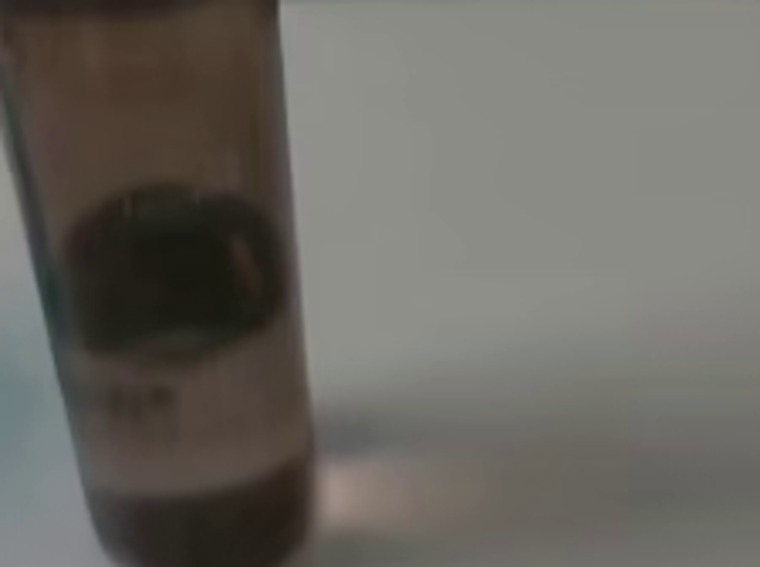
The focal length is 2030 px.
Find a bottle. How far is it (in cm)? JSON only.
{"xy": [146, 183], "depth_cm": 43.9}
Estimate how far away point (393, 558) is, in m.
0.533
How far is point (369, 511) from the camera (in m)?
0.547
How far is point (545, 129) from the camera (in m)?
0.656
